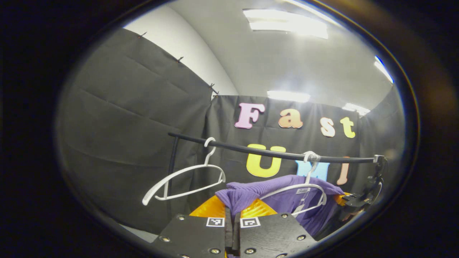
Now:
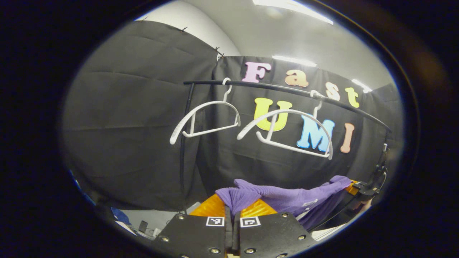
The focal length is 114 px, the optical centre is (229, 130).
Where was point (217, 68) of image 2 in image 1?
[211, 110]
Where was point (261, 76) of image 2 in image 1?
[254, 119]
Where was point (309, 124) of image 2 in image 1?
[303, 167]
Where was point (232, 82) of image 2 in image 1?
[216, 142]
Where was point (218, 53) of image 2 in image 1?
[213, 91]
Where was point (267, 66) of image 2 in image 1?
[261, 107]
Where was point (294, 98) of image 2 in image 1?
[289, 142]
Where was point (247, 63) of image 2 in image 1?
[241, 104]
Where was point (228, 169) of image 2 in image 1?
hidden
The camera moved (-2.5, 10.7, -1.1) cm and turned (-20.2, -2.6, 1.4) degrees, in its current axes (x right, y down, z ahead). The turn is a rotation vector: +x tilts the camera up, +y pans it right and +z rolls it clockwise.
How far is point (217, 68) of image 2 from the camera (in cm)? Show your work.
Same point in image 1: (211, 110)
Lens distortion: too large to triangulate
Depth ≈ 113.5 cm
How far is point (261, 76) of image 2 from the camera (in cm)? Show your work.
Same point in image 1: (254, 119)
Lens distortion: too large to triangulate
Depth ≈ 101.8 cm
